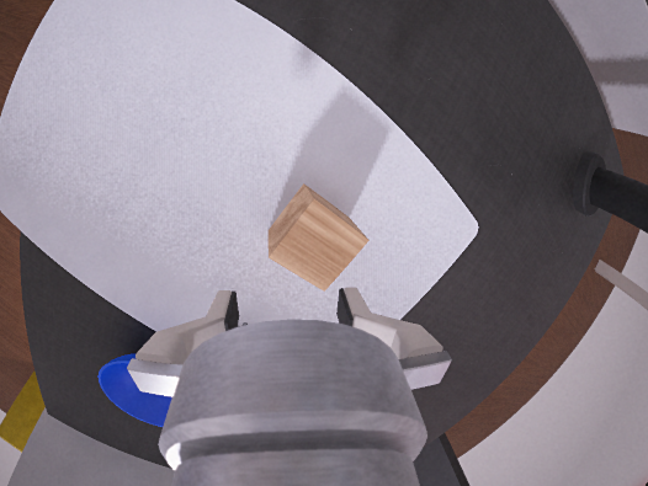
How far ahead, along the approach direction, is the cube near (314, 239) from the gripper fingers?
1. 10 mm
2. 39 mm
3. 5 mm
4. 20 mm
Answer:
2
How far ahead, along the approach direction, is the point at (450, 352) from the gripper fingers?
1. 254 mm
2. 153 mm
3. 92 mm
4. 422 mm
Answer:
3
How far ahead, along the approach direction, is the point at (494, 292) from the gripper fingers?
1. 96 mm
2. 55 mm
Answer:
1
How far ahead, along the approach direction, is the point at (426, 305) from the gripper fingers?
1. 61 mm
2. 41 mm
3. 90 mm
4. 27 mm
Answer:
3
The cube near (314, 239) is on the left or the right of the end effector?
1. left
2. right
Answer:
2
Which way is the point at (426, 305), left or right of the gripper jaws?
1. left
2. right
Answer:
2
